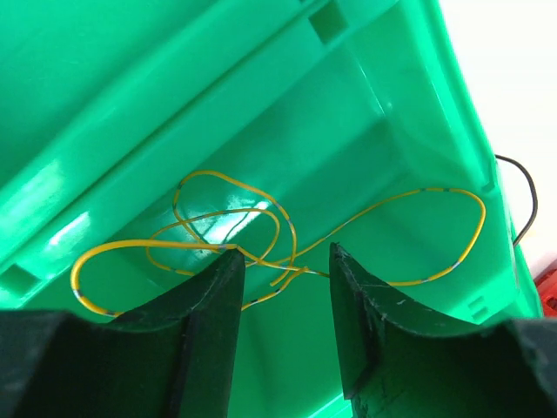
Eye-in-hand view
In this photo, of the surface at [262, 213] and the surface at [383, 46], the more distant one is the surface at [262, 213].
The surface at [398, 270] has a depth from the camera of 0.146 m.
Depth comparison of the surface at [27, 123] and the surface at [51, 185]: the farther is the surface at [27, 123].
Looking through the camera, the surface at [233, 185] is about 0.163 m away.
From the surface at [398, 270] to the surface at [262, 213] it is 0.070 m.
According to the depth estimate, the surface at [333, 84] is 0.152 m from the camera.
